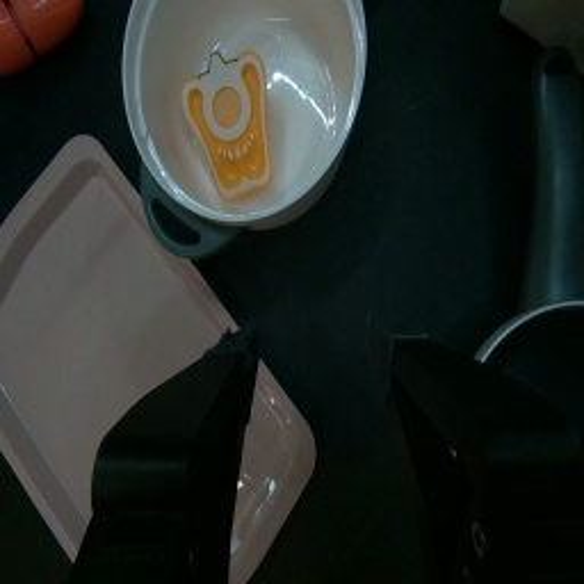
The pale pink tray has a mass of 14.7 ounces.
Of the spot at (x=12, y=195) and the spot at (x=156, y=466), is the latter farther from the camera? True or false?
False
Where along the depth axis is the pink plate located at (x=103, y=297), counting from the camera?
Relative to the camera, the pink plate located at (x=103, y=297) sits at a depth of 22.9cm.
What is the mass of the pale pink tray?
The mass of the pale pink tray is 14.7 ounces.
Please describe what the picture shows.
The picture shows a dimly lit dark surface seen from above a gripper, with a pale pink tray on the left, a light-interior pot holding an orange and white object at the top, and a partly visible pan on the right.
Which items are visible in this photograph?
The items in view are a pot containing a small orange and white object, a pale pink tray, part of a pan with a dark handle, a partly visible orange object, a pale object at the upper right edge, and two dark gripper fingers.
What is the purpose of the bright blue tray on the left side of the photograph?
The tray on the left is not bright blue but pale pink, and it appears to be empty.
